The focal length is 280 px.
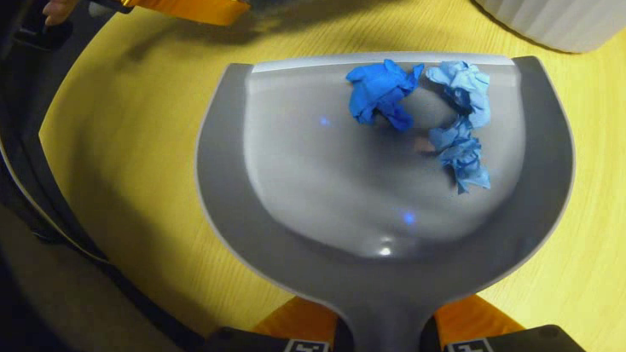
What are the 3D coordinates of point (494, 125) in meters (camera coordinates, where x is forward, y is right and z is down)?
(0.137, 0.110, -0.034)

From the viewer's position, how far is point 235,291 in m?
0.187

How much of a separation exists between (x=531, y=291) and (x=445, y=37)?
0.808 feet

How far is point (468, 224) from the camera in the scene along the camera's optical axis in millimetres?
134

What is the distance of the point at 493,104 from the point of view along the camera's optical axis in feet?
0.454

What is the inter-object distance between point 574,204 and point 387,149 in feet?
0.510

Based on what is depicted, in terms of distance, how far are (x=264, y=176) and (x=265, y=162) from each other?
0.010m

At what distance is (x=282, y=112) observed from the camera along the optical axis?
179mm

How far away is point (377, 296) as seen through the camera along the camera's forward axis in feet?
0.366

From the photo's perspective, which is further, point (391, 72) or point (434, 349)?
point (391, 72)

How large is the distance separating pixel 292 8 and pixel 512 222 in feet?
0.939

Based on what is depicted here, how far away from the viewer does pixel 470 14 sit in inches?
7.23

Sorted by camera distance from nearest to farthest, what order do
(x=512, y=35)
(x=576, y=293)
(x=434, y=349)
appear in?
(x=434, y=349) → (x=576, y=293) → (x=512, y=35)

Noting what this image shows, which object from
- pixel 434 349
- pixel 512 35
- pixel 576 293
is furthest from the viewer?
pixel 512 35

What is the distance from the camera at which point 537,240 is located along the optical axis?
0.087 metres

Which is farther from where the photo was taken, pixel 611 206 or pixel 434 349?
pixel 611 206

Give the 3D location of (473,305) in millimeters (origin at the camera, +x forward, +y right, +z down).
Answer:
(89, 63, 65)

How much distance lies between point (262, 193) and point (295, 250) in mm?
48

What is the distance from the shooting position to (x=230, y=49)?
236 mm

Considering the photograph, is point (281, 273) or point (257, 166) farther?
point (257, 166)

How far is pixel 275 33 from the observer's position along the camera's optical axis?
22.7 cm

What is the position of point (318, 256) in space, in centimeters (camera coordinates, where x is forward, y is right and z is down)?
(14.7, 0.1, 5.0)

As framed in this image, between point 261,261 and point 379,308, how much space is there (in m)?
0.058
